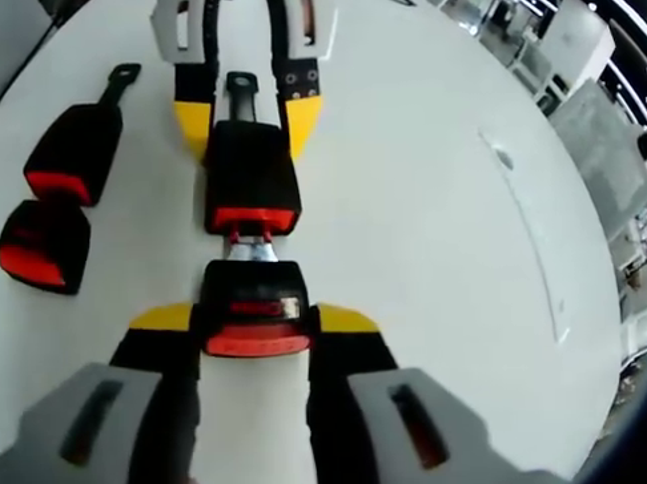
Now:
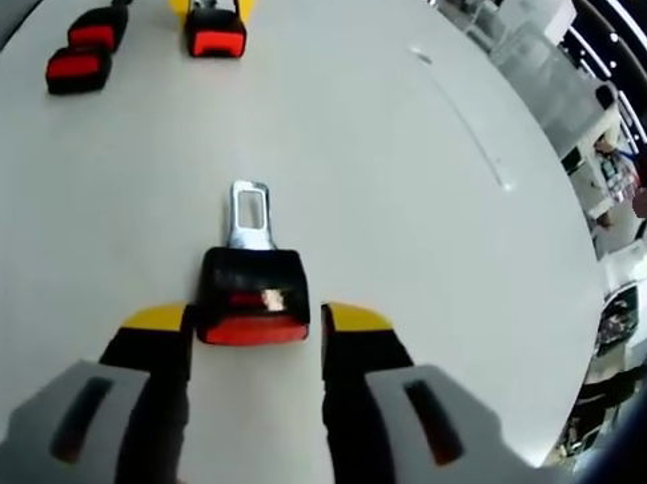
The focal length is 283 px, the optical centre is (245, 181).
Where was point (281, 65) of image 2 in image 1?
[345, 238]
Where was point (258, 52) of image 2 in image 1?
[314, 209]
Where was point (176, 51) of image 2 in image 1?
[187, 209]
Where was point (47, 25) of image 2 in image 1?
[25, 111]
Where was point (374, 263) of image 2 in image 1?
out of view
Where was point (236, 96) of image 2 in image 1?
hidden
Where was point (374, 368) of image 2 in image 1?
on the gripper
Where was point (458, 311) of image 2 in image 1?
out of view
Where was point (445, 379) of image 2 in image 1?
on the gripper
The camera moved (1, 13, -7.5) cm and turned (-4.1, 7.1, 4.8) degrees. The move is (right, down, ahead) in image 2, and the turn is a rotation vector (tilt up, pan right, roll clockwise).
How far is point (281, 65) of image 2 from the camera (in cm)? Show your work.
Same point in image 1: (345, 238)
Lens distortion: too large to triangulate
Depth by eye ≈ 25.2 cm
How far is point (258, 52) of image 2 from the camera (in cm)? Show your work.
Same point in image 1: (314, 209)
Lens distortion: too large to triangulate
Depth by eye ≈ 25.7 cm
